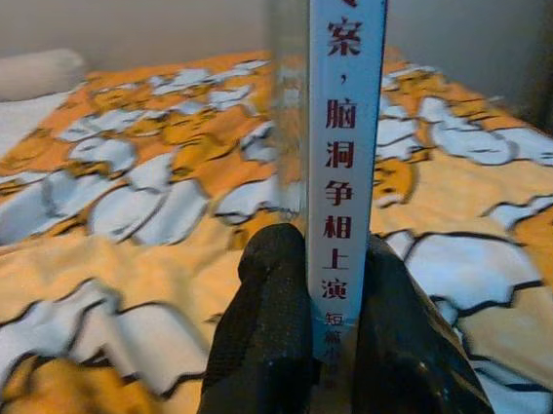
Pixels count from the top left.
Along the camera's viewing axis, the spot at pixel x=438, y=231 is 386 millimeters out.
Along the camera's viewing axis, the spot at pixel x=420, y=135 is 592 millimeters out.
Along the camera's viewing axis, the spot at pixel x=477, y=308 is 293 millimeters out.
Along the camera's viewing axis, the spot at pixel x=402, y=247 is 362 millimeters out.
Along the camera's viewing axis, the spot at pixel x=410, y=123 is 638 millimeters out.
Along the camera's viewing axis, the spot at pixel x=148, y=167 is 609 millimeters out.
